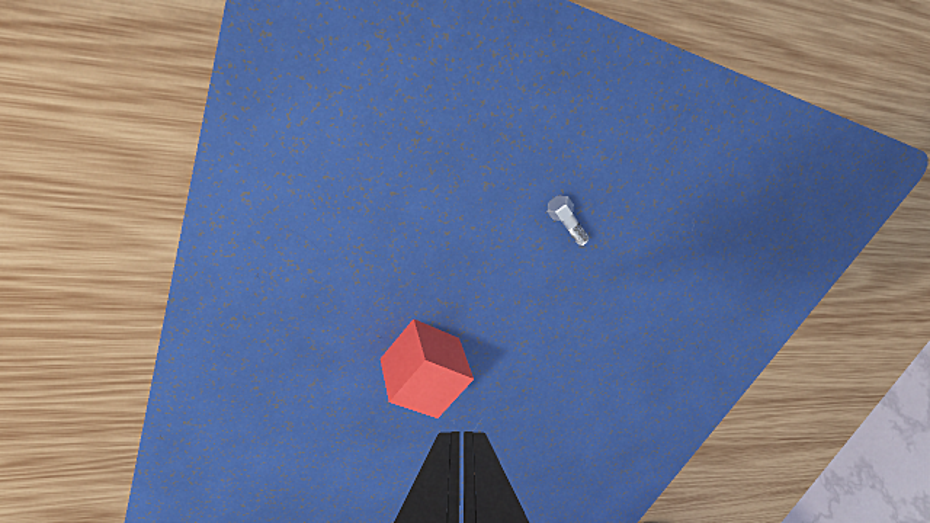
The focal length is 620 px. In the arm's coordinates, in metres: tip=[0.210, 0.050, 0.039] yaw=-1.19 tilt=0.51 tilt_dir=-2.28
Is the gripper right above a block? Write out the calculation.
Block: pixel (425, 369)
Where the gripper would land: (391, 210)
Offset right in the image ~ 0.006 m
Offset up in the image ~ -0.065 m
Image right, in the arm's axes = (cos(yaw), sin(yaw)) = (cos(-1.19), sin(-1.19)) = (0.372, -0.928)
Image up, in the arm's axes = (-sin(yaw), cos(yaw)) = (0.928, 0.372)
Move = offset right * image right + offset up * image up = 0.006 * (0.372, -0.928) + (-0.065) * (0.928, 0.372) = (-0.058, -0.030) m
New position = tip + move = (0.210, 0.050) + (-0.058, -0.030) = (0.152, 0.020) m
Distance to move = sqrt((-0.058)**2 + (-0.030)**2) = 0.065 m
Lined up (within 0.02 m)? 0.065 >= 0.02, so no
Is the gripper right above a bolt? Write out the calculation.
Bolt: pixel (567, 218)
Where the gripper would land: (391, 210)
Offset right in the image ~ 0.074 m
Offset up in the image ~ -0.010 m
Image right, in the arm's axes = (cos(yaw), sin(yaw)) = (cos(-1.19), sin(-1.19)) = (0.372, -0.928)
Image up, in the arm's axes = (-sin(yaw), cos(yaw)) = (0.928, 0.372)
Move = offset right * image right + offset up * image up = 0.074 * (0.372, -0.928) + (-0.010) * (0.928, 0.372) = (0.018, -0.072) m
New position = tip + move = (0.210, 0.050) + (0.018, -0.072) = (0.228, -0.022) m
Distance to move = sqrt(0.018**2 + (-0.072)**2) = 0.074 m
Lined up (within 0.02 m)? 0.074 >= 0.02, so no
